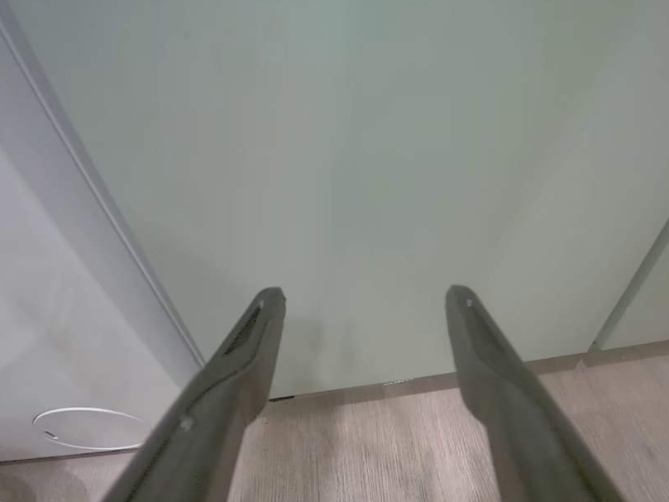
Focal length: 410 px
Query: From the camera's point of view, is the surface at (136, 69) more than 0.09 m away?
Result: yes
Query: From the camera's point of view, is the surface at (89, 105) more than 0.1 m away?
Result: yes
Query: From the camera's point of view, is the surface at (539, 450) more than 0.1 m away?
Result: no
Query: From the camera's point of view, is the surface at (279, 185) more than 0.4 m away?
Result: no
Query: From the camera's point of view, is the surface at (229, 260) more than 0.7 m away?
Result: no
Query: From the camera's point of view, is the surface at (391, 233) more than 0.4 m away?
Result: no
